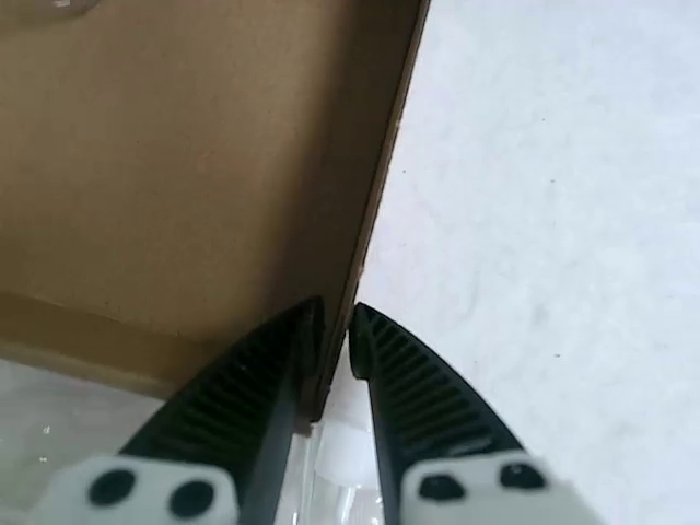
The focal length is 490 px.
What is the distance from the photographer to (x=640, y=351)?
18.0 cm

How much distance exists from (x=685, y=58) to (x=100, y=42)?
0.739 feet

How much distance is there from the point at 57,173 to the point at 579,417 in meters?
0.202

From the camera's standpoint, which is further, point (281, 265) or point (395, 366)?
point (281, 265)

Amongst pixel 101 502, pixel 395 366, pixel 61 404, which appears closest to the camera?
pixel 101 502

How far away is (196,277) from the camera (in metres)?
0.170

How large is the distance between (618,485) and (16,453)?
0.680 ft

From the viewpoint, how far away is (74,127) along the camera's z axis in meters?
0.174

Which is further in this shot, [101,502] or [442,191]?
[442,191]

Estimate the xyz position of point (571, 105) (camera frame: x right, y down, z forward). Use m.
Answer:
(0.083, -0.061, 0.193)

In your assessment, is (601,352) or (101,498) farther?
(601,352)

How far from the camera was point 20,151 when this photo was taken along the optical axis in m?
0.171

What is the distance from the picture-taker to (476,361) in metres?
0.178

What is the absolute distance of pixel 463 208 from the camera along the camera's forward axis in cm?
18.6

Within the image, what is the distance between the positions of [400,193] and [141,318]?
0.333 ft

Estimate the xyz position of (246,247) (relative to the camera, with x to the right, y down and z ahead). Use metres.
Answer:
(-0.040, -0.005, 0.173)

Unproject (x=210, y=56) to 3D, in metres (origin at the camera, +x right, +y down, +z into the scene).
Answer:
(-0.055, -0.076, 0.182)

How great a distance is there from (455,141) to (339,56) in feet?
0.178

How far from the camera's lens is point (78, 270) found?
0.548 ft

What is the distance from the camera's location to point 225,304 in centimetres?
16.9

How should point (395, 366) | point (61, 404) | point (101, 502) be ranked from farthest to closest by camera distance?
point (61, 404), point (395, 366), point (101, 502)

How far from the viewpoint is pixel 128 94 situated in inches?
6.97

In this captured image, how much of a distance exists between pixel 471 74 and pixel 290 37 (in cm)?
7.1
